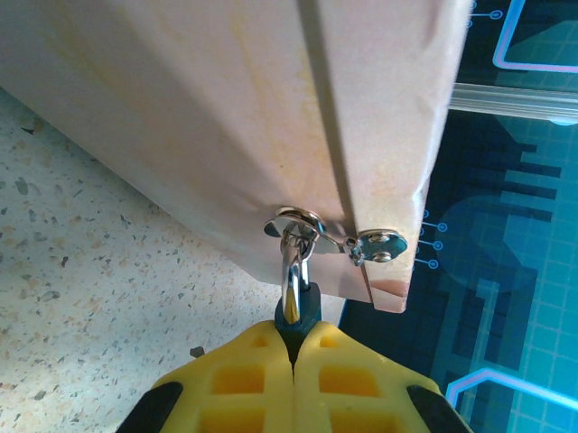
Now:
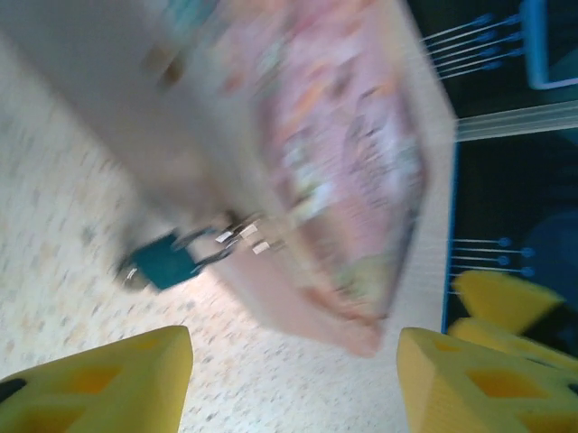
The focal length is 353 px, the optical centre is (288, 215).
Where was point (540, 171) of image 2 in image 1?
[471, 151]
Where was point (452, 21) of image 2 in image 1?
out of view
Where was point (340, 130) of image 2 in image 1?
out of view
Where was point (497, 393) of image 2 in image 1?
on the gripper
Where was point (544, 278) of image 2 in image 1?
[450, 253]
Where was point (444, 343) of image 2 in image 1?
on the gripper
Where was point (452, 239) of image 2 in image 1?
hidden
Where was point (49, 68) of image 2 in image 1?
out of view
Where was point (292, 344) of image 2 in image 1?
[202, 285]
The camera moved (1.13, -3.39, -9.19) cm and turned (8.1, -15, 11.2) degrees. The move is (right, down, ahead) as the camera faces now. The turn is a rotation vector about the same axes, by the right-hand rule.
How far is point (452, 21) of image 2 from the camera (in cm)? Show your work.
Same point in image 1: out of view, so can't triangulate
Depth by eye ≈ 54.0 cm
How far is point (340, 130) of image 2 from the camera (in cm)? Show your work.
Same point in image 1: out of view, so can't triangulate
Depth by eye ≈ 17.8 cm
